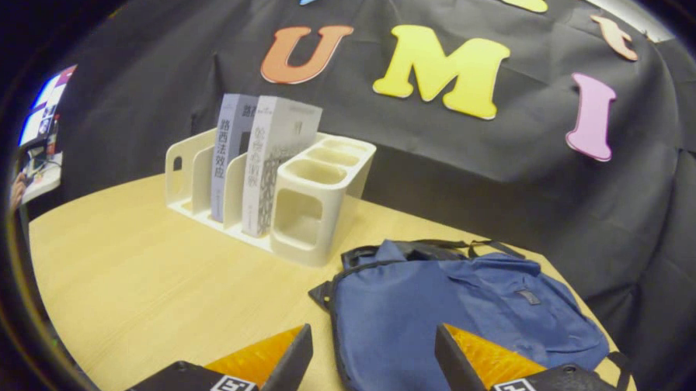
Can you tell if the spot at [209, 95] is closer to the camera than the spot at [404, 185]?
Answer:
no
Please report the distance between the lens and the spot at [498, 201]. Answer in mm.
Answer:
around 621 millimetres
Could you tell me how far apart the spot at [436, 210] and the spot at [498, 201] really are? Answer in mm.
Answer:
around 181 millimetres
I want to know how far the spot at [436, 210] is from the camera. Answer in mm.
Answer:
around 696 millimetres
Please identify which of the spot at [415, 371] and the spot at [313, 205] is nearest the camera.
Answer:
the spot at [415, 371]
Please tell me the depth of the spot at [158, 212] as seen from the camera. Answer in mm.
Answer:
around 420 millimetres
